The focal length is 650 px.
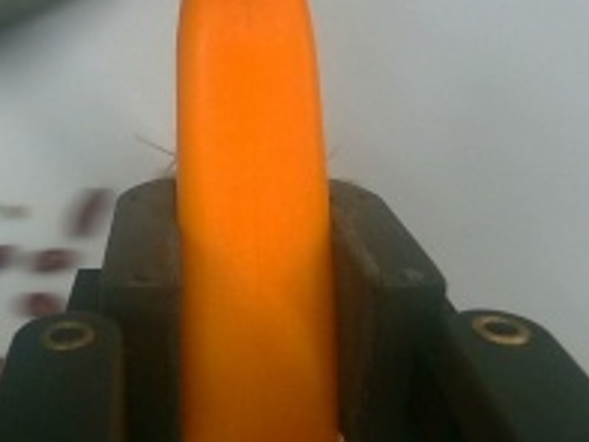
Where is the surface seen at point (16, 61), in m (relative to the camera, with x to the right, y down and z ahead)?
(-0.100, -0.058, 0.223)

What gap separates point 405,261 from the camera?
8.4cm

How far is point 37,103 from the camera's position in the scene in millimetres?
217

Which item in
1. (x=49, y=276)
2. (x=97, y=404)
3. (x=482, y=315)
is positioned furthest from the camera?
(x=49, y=276)

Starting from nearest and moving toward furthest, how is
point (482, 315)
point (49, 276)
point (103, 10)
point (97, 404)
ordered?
point (97, 404) → point (482, 315) → point (49, 276) → point (103, 10)

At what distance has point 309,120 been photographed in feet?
0.29

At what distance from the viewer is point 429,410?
0.263ft

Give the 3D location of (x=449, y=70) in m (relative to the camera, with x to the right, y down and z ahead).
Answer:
(0.053, -0.053, 0.239)

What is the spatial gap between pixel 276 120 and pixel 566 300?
156 mm

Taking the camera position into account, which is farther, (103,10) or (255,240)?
(103,10)

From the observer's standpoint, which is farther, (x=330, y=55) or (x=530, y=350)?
(x=330, y=55)

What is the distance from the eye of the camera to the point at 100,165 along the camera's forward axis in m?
0.21

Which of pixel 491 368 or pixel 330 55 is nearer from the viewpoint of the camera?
pixel 491 368

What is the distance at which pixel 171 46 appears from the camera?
23.2cm

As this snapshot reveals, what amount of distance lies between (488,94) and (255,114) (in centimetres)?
17.1

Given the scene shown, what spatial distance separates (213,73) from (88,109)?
149 millimetres

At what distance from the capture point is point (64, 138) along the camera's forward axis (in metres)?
0.21

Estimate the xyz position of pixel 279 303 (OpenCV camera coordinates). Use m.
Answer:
(-0.002, 0.011, 0.089)

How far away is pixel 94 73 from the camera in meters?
0.22

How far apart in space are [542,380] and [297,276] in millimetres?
33

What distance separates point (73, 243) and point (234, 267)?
0.13 meters

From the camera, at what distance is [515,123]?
0.767 ft

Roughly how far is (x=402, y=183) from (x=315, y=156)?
13.4 centimetres
